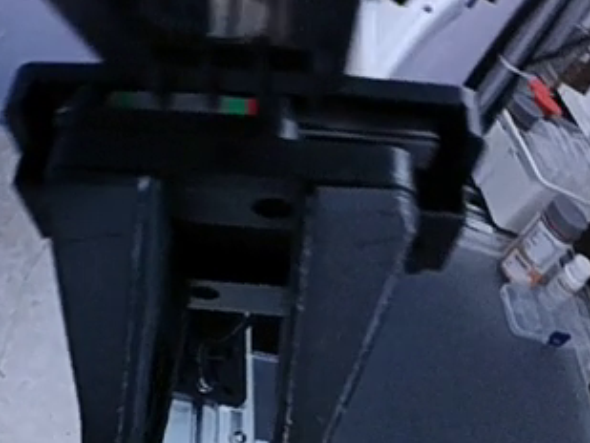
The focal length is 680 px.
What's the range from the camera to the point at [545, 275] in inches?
approx. 29.3 in
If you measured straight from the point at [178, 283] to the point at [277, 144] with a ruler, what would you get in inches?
approx. 1.7 in
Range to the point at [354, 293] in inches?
approx. 4.5 in
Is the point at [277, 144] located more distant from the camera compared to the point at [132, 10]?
yes
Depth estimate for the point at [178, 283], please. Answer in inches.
approx. 5.8 in
